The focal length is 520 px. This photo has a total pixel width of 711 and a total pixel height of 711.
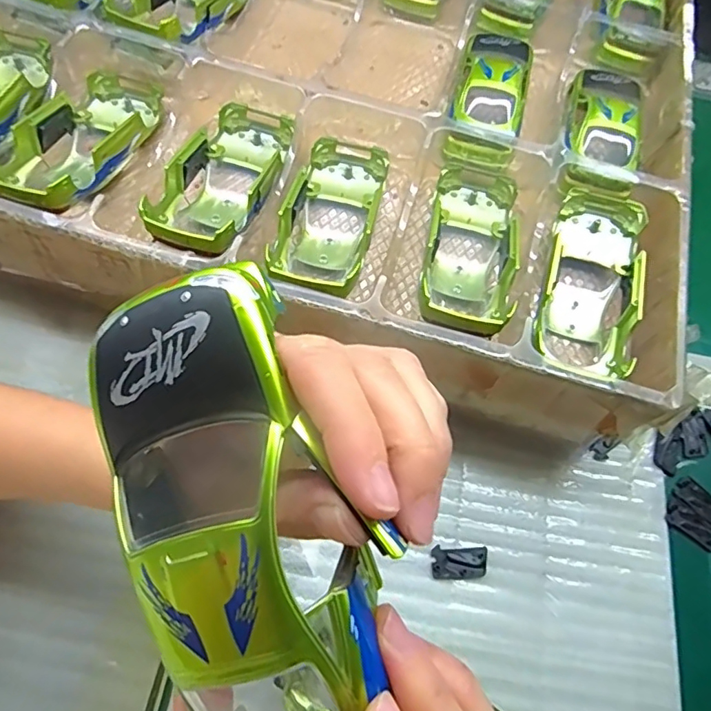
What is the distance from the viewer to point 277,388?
118 mm

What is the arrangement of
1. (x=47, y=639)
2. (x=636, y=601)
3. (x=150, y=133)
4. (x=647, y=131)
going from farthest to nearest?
(x=647, y=131), (x=150, y=133), (x=636, y=601), (x=47, y=639)

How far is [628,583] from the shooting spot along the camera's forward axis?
317 millimetres

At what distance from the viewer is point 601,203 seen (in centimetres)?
34.0

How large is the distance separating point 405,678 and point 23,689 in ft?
0.851

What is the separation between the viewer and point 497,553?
316mm

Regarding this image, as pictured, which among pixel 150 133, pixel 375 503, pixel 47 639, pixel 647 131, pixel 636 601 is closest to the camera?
pixel 375 503

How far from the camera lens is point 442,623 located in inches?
11.79

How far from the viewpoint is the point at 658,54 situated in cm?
41.1

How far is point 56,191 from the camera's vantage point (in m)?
0.285

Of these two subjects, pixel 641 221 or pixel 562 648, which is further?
pixel 641 221

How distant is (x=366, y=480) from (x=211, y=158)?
302 mm

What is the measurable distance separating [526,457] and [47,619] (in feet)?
0.976

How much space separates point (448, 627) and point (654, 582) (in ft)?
0.434

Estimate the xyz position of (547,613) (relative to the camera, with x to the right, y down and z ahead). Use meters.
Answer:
(0.112, 0.151, 0.307)

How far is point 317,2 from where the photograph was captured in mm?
438

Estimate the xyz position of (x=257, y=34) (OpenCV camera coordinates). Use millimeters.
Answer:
(-78, -254, 415)

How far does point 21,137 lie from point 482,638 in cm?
40.0

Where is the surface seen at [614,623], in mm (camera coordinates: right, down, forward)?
(152, 157, 306)

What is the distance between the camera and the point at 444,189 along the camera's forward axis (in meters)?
0.354

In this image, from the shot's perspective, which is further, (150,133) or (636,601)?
(150,133)

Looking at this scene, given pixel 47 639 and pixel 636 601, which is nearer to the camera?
pixel 47 639

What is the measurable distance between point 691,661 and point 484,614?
0.430 feet
